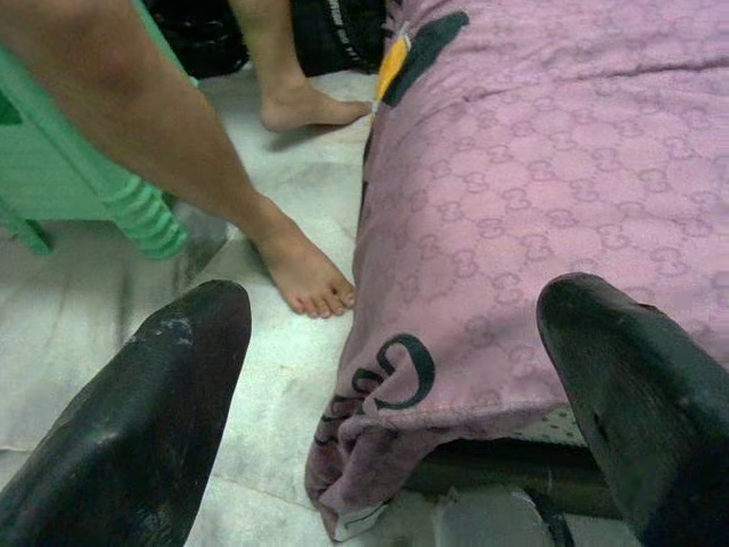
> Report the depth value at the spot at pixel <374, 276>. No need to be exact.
About 282 mm
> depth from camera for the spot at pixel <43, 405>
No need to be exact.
About 716 mm
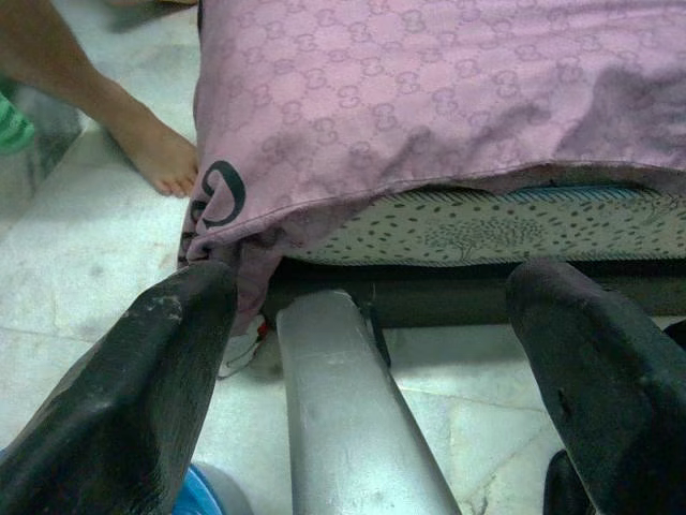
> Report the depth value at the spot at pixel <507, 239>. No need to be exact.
About 396 mm
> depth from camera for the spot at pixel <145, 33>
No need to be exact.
About 884 mm
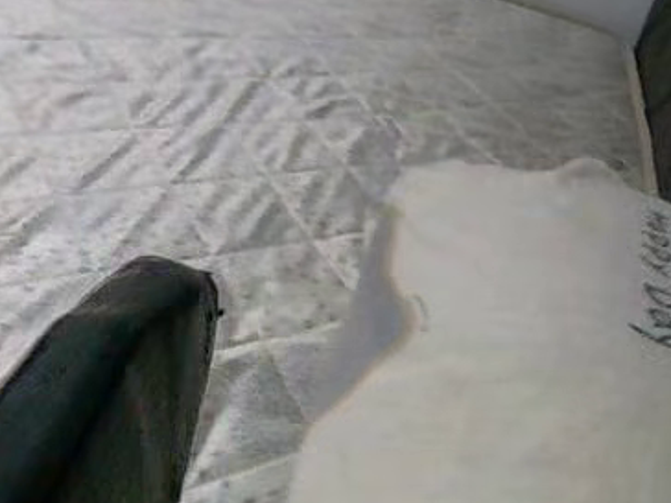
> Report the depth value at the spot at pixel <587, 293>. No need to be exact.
About 429 mm
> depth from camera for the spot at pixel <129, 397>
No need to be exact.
About 73 mm
